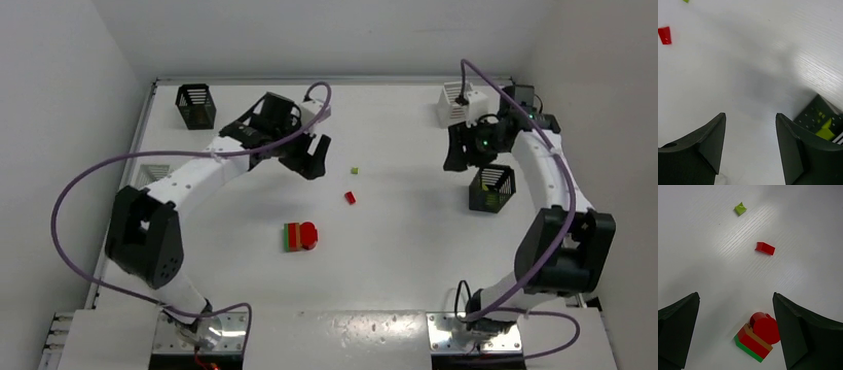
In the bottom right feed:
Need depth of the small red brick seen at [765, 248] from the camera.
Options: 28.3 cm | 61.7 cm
28.3 cm
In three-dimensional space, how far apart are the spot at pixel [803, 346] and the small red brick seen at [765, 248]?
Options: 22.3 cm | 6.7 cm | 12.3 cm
22.3 cm
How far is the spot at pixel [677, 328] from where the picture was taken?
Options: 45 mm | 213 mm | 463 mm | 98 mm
98 mm
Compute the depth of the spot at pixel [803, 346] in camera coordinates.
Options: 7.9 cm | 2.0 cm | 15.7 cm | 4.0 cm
7.9 cm
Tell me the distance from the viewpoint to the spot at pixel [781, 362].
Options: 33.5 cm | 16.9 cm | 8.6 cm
33.5 cm
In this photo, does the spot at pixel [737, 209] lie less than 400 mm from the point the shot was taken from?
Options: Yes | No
Yes
